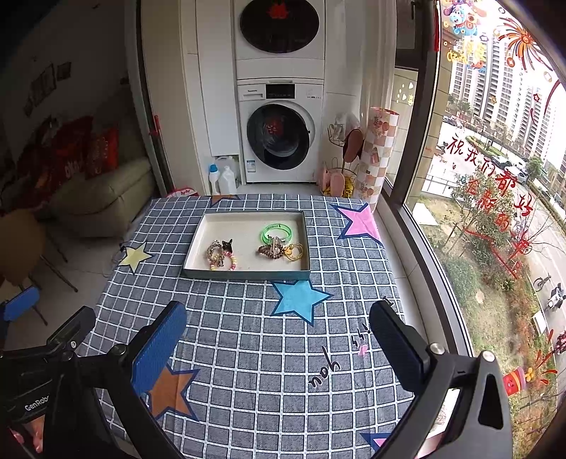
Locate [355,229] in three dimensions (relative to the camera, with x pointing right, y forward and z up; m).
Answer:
(0.227, 0.597, 0.034)

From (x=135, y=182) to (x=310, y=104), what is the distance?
1292mm

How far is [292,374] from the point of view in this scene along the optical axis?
0.34 m

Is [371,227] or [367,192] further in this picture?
[367,192]

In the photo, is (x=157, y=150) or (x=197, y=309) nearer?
(x=197, y=309)

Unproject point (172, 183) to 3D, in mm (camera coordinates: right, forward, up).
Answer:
(-727, 1366, 401)

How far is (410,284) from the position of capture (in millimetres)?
1095

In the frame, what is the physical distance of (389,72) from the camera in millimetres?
886

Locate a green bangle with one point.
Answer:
[277,233]

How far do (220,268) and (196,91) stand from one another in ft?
4.24

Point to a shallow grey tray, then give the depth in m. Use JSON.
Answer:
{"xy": [248, 274], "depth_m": 0.469}

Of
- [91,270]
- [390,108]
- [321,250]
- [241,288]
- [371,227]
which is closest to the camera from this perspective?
[241,288]

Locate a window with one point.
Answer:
(495, 177)

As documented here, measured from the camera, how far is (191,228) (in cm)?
61.3

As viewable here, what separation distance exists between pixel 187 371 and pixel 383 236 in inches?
56.22

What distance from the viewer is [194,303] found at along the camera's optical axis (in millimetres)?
441

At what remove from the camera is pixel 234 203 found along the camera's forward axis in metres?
0.69

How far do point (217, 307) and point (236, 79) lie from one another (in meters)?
1.43

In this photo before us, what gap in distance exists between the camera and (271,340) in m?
0.39

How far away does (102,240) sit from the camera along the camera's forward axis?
137.4 centimetres
